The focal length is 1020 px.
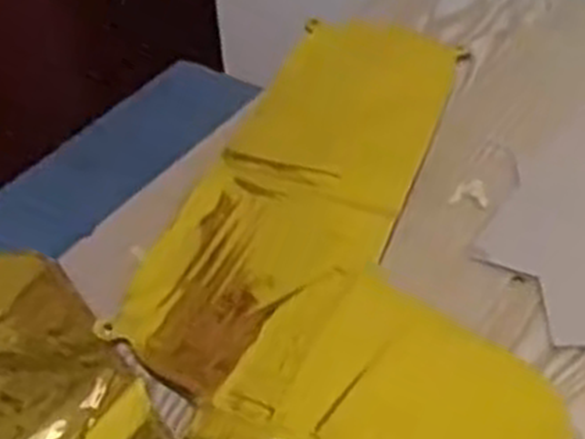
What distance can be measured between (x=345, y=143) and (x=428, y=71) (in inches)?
4.13

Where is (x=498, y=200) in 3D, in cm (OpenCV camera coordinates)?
(12.6, -1.1, 63.0)

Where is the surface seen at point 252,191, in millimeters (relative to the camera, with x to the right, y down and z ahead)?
(-25, -17, 631)

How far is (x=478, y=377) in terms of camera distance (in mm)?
522

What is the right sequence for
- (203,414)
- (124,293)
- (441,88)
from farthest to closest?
(441,88)
(124,293)
(203,414)

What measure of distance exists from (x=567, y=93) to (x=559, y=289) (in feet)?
0.62

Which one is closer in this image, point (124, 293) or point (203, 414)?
point (203, 414)

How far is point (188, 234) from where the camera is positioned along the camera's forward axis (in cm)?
60.6

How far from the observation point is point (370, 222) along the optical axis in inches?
24.35

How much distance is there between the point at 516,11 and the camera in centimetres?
79.7

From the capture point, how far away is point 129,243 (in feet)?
1.97

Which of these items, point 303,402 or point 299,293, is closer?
point 303,402

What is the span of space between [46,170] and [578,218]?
1.148 feet

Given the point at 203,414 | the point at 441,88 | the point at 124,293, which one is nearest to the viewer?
the point at 203,414

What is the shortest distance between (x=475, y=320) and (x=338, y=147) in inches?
6.63

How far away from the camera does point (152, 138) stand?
0.75 m

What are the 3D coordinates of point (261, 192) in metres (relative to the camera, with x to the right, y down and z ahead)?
(-0.019, -0.017, 0.631)

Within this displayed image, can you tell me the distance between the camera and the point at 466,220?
616 mm

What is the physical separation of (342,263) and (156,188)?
13.1cm

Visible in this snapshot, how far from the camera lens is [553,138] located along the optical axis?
66.9 centimetres

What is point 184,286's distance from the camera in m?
0.57

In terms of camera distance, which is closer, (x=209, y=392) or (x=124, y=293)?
(x=209, y=392)

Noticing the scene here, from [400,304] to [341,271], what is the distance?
42 millimetres
